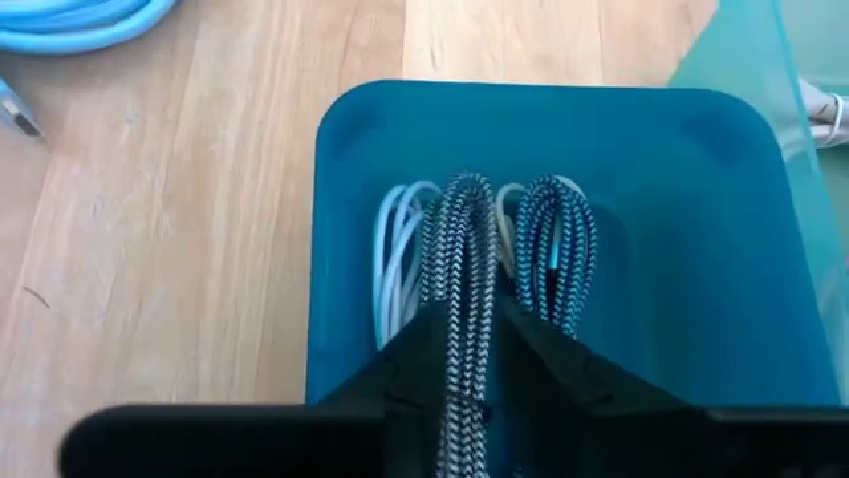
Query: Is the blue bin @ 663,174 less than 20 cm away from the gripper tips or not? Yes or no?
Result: Yes
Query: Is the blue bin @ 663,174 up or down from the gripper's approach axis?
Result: Up
